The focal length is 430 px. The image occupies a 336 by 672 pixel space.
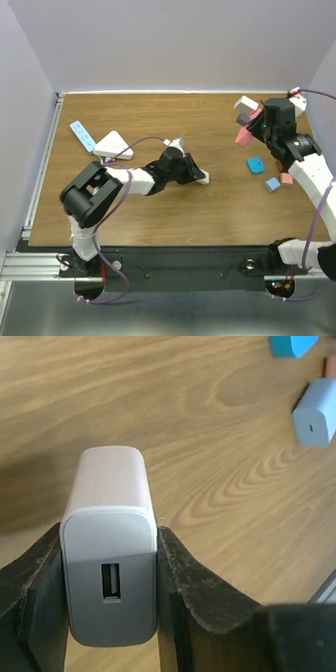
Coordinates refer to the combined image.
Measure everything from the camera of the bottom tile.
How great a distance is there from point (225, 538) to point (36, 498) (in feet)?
0.56

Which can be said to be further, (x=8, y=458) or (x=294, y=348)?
(x=294, y=348)

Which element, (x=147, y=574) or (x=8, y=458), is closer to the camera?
(x=147, y=574)

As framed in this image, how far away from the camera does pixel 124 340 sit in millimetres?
200

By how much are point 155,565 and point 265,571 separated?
0.28 m

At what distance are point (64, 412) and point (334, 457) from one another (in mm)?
371

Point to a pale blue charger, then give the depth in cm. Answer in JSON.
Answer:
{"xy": [319, 412], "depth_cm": 35.0}

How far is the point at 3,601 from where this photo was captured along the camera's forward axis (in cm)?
8.0

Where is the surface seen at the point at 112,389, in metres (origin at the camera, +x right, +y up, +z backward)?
(-0.026, 0.055, -0.200)

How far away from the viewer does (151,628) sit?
125 millimetres

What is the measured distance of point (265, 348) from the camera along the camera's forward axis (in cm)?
30.9

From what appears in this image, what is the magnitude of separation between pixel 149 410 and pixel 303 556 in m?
0.29

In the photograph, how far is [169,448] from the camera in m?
0.24

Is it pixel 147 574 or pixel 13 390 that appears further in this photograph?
pixel 13 390

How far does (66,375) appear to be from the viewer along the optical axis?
0.18m

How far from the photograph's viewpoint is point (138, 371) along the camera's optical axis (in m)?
0.21

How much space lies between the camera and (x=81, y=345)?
0.590 ft

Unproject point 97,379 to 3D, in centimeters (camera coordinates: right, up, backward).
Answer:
(-3.2, 5.7, -19.1)
